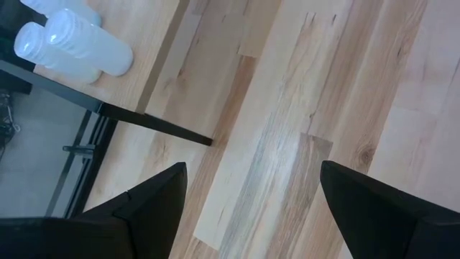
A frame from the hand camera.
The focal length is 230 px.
Query: Could you work out how far sideways the hand has to go to line up with the white bottle at pixel (32, 49)?
Result: Should be 175 mm to the left.
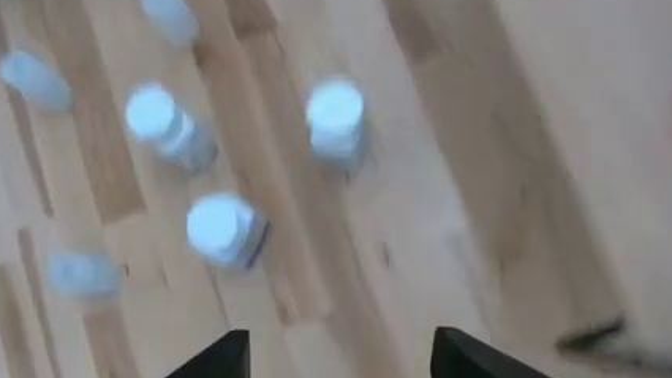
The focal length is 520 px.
Query: Could you work out how far sideways the hand has to go to line up with the white bottle at pixel (163, 125)?
Result: Should be 111 mm to the left.
